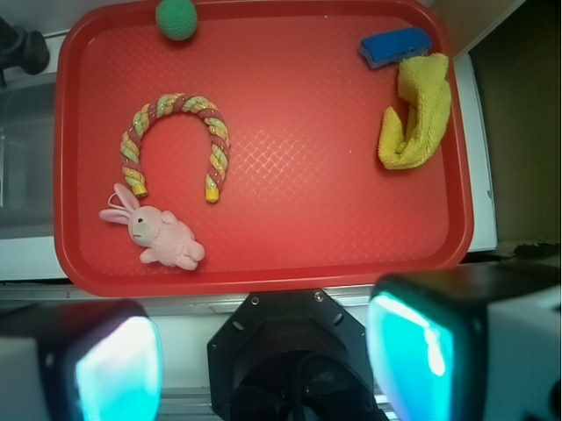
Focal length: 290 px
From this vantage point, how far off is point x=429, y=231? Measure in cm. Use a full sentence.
Point x=429, y=231 sits 29.0 centimetres from the camera.
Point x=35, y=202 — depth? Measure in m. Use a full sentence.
Point x=35, y=202 has a depth from the camera of 0.285 metres.
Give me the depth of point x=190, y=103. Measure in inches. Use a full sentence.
Point x=190, y=103 lies at roughly 11.1 inches from the camera.
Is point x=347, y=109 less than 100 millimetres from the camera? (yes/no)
no
